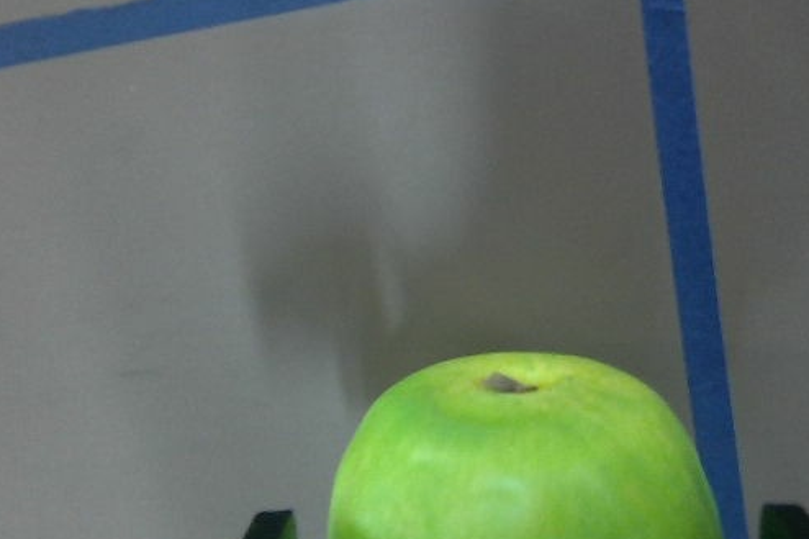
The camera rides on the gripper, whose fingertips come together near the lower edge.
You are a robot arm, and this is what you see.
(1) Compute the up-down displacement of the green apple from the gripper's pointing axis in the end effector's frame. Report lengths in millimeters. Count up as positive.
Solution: 10
